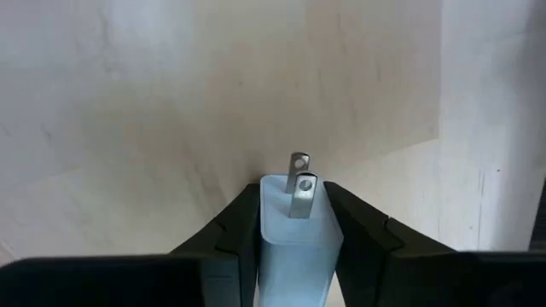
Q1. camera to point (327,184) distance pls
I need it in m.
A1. 0.10 m

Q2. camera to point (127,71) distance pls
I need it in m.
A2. 0.09 m

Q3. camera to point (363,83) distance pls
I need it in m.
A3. 0.10 m

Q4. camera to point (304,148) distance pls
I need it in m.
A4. 0.11 m

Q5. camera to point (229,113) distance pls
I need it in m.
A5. 0.10 m

